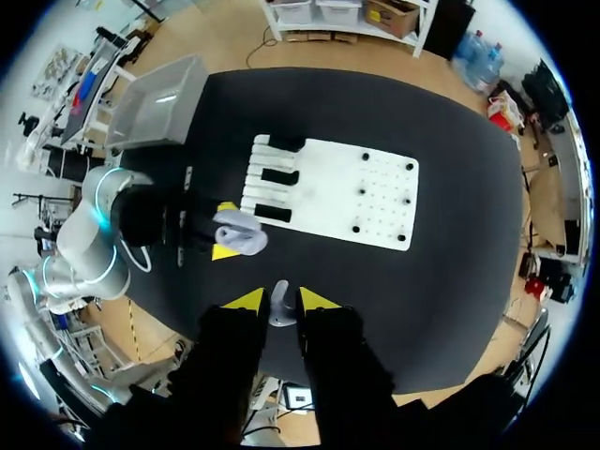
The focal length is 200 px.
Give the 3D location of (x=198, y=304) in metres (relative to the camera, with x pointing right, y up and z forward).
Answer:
(-0.195, -0.185, 0.369)

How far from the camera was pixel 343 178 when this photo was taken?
30.9cm

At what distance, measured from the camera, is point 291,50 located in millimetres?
1140

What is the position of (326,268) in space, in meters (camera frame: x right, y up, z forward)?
(0.063, -0.082, 0.316)

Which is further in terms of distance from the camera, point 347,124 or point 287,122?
point 287,122

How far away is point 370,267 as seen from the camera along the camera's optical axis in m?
0.301

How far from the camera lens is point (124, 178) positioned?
0.216 metres

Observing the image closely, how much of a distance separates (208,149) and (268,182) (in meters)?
0.160

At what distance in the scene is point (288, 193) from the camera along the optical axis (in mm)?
327

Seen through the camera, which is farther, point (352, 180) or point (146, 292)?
point (146, 292)

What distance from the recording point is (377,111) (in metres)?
0.301

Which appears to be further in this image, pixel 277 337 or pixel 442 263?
pixel 277 337

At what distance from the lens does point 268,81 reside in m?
0.350

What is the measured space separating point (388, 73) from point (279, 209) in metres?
1.426

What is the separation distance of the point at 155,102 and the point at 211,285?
560 mm

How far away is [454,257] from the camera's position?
0.265 m

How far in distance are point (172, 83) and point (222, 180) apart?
1.283 feet

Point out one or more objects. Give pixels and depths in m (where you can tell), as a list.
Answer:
- small pale earbud [279, 310]
- case [241, 235]: 0.189 m
